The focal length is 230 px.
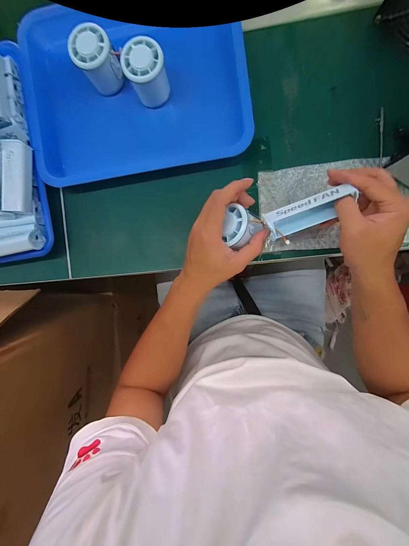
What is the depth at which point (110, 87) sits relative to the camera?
0.351 meters

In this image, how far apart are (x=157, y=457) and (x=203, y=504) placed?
59 mm

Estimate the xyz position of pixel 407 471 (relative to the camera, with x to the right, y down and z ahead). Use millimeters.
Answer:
(161, 157, 182)

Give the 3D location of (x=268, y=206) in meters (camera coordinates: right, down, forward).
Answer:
(0.098, -0.103, 0.354)

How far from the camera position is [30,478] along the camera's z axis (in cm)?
37.6

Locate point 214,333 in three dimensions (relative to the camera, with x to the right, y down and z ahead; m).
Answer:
(0.019, 0.117, 0.443)

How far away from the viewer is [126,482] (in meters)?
0.195

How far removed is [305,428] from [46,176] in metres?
0.474

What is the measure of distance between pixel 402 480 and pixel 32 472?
20.06 inches

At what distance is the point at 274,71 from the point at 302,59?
0.047m

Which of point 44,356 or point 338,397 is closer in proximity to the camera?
point 338,397

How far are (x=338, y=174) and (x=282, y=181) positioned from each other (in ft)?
0.289

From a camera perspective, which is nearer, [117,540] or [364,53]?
[117,540]

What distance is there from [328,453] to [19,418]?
413mm

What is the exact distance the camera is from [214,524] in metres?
0.161

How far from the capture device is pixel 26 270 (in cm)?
48.3

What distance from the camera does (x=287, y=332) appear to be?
1.379ft

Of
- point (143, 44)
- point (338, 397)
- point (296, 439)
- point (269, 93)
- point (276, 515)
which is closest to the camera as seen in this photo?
point (276, 515)

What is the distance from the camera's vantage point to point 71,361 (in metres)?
0.473

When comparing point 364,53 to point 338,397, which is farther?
point 364,53

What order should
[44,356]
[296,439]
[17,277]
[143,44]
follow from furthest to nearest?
1. [17,277]
2. [44,356]
3. [143,44]
4. [296,439]

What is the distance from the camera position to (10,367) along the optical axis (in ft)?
1.056

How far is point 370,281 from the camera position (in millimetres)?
271
